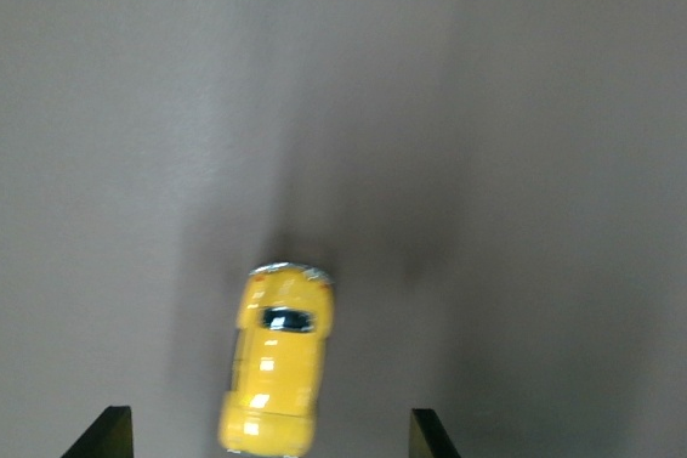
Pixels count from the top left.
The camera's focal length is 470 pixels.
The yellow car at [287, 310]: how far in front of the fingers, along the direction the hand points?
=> 5.0 centimetres
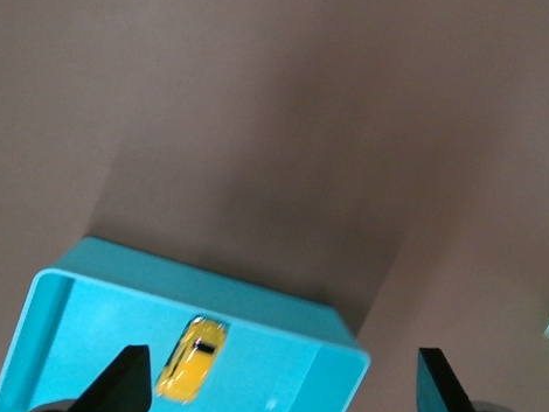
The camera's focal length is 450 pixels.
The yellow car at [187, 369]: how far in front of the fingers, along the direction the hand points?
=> 32.7 centimetres
